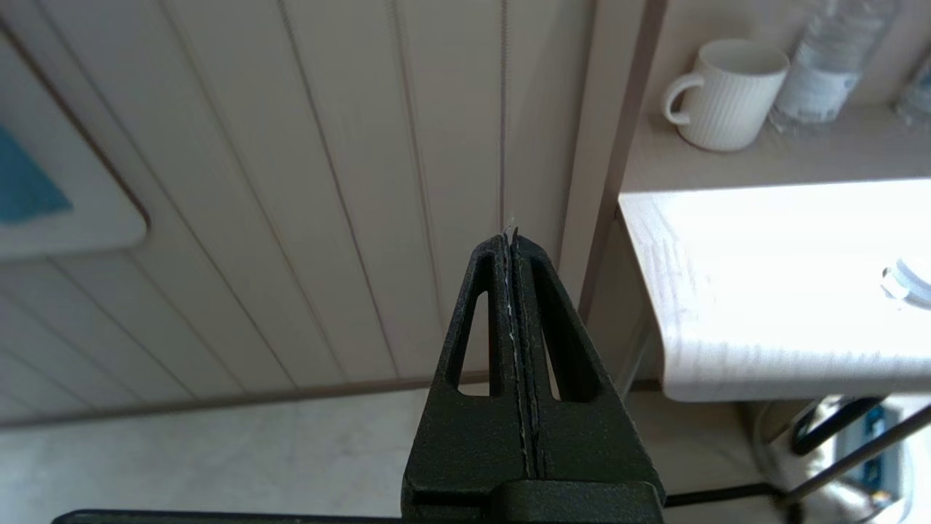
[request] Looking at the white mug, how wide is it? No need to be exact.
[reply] 10cm
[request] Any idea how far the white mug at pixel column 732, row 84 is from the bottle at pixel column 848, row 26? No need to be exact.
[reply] 14cm
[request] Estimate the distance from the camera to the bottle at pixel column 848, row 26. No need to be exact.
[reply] 50cm
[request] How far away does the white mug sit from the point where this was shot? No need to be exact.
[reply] 50cm
